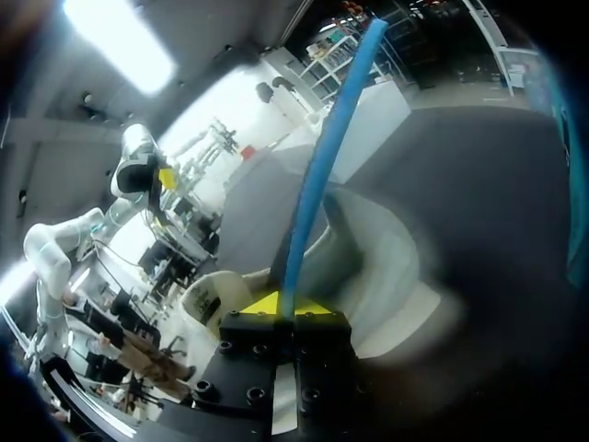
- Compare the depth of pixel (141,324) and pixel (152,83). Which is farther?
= pixel (152,83)
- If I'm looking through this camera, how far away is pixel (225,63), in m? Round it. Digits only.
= 3.3
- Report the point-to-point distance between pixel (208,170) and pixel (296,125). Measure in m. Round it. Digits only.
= 2.4
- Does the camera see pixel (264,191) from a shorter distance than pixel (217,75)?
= yes
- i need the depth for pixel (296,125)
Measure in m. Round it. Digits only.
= 4.4
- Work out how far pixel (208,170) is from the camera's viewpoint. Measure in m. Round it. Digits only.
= 3.9
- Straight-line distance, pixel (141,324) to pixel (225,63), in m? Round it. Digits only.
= 5.4
